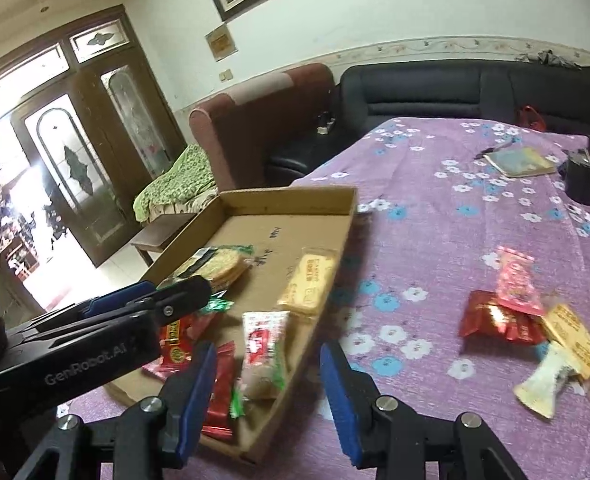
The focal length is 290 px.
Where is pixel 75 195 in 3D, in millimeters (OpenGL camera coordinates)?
(-2146, 510, -2265)

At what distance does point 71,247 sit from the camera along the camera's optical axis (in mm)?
2831

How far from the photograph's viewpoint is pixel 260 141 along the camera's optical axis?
54.79 inches

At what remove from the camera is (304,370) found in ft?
0.642

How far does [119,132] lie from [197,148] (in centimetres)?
95.6

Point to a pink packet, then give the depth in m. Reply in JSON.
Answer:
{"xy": [517, 284], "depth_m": 0.176}

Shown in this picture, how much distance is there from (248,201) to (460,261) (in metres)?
0.282

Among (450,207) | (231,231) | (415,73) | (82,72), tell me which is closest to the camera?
(450,207)

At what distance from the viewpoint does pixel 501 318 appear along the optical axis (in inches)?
6.19

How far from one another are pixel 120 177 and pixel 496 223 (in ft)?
10.449

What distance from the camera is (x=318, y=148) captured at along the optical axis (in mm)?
1382

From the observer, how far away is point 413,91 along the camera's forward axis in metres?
1.247

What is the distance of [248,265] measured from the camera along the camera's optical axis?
0.306 metres

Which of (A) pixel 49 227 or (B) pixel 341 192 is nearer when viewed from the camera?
(B) pixel 341 192

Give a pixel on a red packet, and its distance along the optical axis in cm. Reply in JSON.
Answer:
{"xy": [494, 324], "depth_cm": 15.7}

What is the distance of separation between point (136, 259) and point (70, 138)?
1.456 m

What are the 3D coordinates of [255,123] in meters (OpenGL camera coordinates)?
(-0.183, 0.572, -1.340)

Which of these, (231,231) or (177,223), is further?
(177,223)

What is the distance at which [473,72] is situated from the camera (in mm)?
1019

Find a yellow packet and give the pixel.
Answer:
(575, 336)
